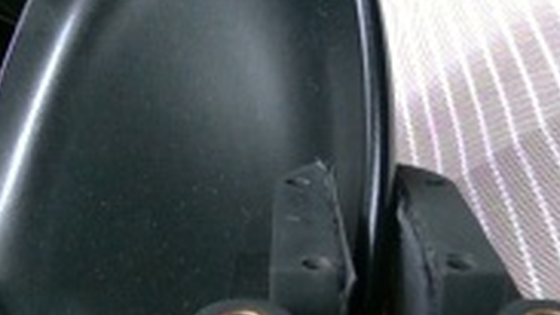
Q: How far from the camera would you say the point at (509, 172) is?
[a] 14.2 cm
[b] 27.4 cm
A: b
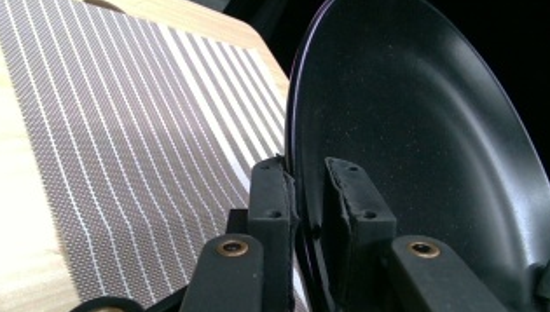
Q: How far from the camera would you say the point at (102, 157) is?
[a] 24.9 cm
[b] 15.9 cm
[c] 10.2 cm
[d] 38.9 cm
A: a
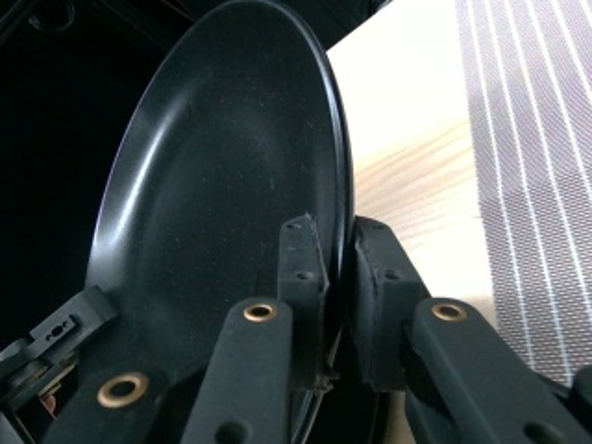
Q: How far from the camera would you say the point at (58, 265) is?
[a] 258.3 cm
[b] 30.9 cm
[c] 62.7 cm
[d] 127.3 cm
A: d
